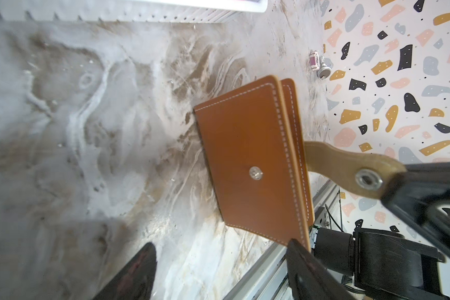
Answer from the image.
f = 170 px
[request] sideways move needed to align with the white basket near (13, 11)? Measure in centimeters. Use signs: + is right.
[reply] -8.7
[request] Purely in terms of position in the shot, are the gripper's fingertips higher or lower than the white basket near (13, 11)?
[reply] lower
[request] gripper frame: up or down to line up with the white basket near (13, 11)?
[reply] up
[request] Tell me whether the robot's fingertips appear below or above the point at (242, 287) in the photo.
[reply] above
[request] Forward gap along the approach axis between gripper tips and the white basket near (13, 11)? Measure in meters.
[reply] 0.032
